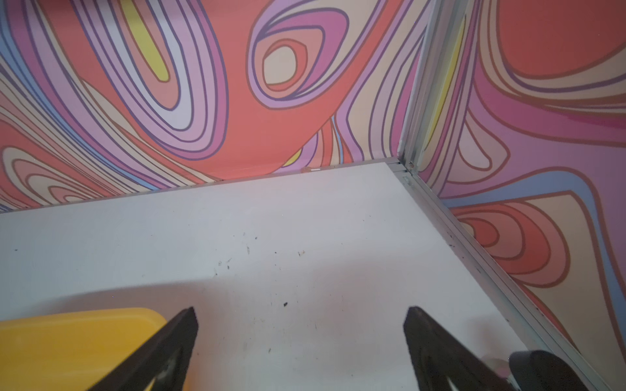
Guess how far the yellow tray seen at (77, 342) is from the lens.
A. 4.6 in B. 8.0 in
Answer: B
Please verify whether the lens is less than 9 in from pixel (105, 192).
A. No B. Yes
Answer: A
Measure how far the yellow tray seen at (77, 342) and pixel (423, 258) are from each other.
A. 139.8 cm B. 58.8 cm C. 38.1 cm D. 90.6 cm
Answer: C
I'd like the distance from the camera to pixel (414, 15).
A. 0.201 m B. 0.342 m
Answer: B
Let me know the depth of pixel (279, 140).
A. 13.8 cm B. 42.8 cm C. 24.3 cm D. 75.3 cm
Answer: B
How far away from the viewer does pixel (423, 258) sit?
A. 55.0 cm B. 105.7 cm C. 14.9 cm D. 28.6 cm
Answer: D
